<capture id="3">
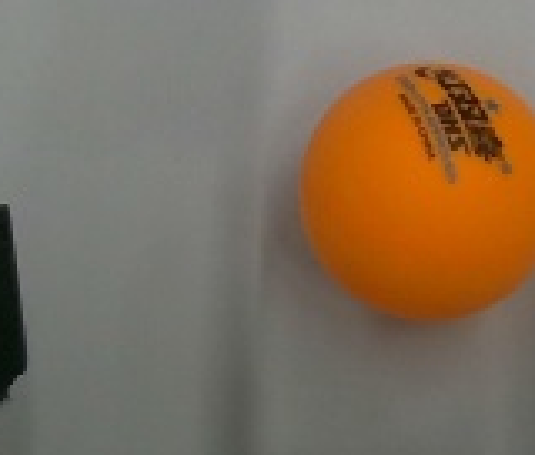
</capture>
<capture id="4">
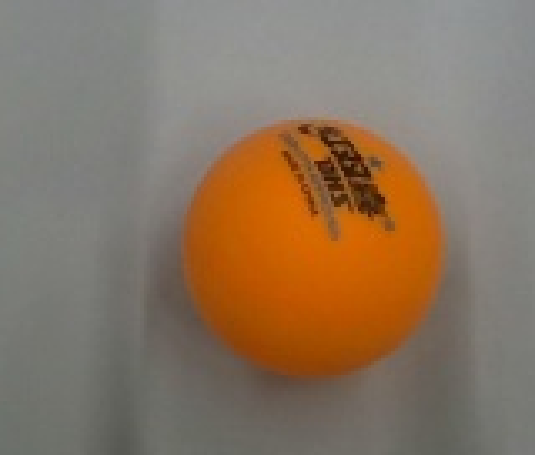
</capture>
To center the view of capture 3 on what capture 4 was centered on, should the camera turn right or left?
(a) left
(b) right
b
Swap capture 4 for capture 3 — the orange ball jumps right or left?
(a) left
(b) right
b
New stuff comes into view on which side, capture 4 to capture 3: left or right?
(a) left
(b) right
a
